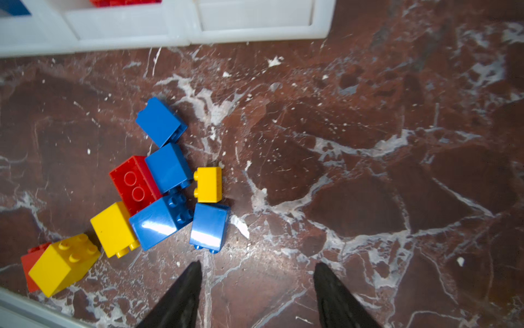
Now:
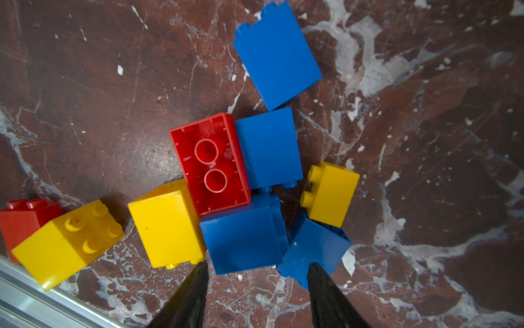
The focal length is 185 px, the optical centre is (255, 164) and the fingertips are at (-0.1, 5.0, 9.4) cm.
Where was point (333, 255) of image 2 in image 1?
[218, 221]
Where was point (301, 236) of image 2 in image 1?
[196, 215]
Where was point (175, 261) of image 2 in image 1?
[120, 248]
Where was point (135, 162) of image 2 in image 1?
[102, 201]
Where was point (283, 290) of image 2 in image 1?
[208, 265]
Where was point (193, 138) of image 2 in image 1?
[123, 174]
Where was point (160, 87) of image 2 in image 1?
[110, 154]
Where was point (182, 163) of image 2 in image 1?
[118, 188]
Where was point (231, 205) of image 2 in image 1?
[148, 205]
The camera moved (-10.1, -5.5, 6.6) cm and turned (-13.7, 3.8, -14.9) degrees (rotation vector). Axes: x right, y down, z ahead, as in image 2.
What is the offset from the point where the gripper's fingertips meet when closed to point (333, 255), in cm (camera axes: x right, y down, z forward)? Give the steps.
In image 1: (218, 221)
Lens distortion: small
Without the rotation = (218, 221) rotated by (13.7, -3.8, 14.9) degrees = (199, 163)
Shift in x = 199 − 333 = -134 px
Pixels from centre = 199 − 255 = -56 px
Depth = (focal length × move right − pixels from centre × move ahead) ÷ shift = (185 × (-10.1) − (-56) × 6.6) ÷ (-134) = (-1868.5 − (-369.6)) ÷ (-134) = -1498.9 ÷ (-134) = 11.2 cm
Right of the camera ≈ 4.7 cm
Down from the camera ≈ 5.1 cm
Offset = (right, down, depth) − fingertips = (4.7, 5.1, 11.2) − (-0.1, 5.0, 9.4) = (4.8, 0.1, 1.8) cm
Between the fingers? maybe
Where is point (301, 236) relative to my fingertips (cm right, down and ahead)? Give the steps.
In image 1: (196, 215)
Lens distortion: small
Without the rotation = (196, 215) rotated by (13.7, -3.8, 14.9) degrees = (178, 152)
Shift in x = 178 − 301 = -123 px
Pixels from centre = 178 − 255 = -77 px
Depth = (focal length × move right − pixels from centre × move ahead) ÷ shift = (185 × (-10.1) − (-77) × 6.6) ÷ (-123) = (-1868.5 − (-508.2)) ÷ (-123) = -1360.3 ÷ (-123) = 11.1 cm
Right of the camera ≈ 2.8 cm
Down from the camera ≈ 4.0 cm
Offset = (right, down, depth) − fingertips = (2.8, 4.0, 11.1) − (-0.1, 5.0, 9.4) = (2.9, -1.0, 1.7) cm
Between the fingers? no
